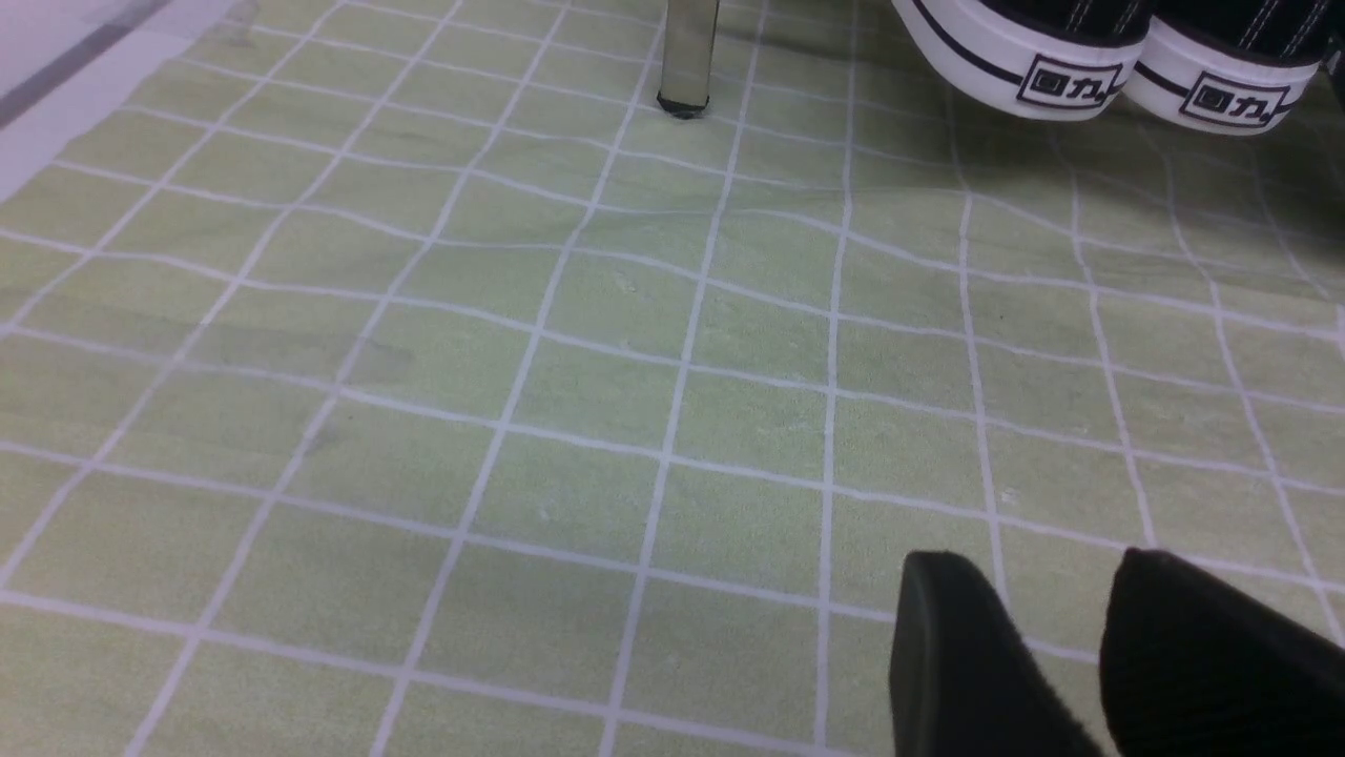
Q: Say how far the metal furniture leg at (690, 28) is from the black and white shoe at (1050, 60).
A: approximately 14.8 centimetres
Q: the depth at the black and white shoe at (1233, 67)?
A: approximately 32.3 centimetres
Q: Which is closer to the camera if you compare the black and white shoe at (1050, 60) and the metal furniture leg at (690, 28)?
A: the black and white shoe
